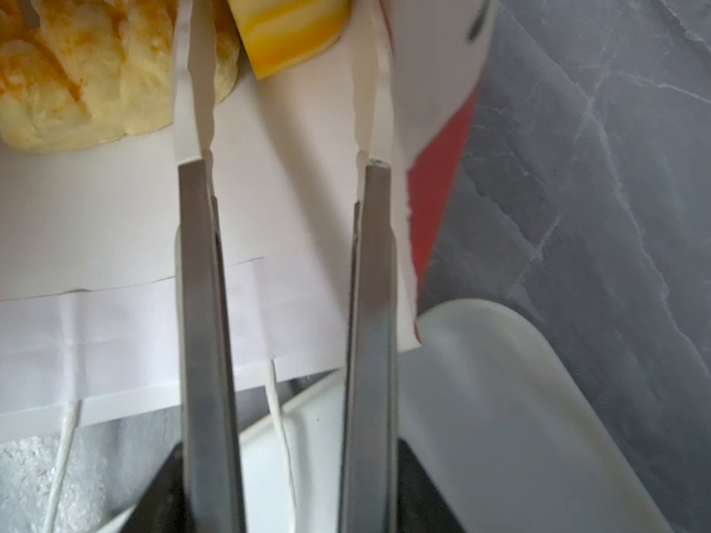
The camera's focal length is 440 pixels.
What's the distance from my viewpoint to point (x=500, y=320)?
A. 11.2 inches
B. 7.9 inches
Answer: B
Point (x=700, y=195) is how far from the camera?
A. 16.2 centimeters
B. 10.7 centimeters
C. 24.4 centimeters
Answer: C
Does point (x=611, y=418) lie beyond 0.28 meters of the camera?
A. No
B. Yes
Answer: A
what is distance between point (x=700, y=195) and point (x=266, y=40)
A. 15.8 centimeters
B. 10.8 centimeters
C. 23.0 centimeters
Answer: C
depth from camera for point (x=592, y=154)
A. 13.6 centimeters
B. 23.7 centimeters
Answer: B
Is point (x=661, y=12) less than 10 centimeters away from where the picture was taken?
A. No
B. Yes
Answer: A
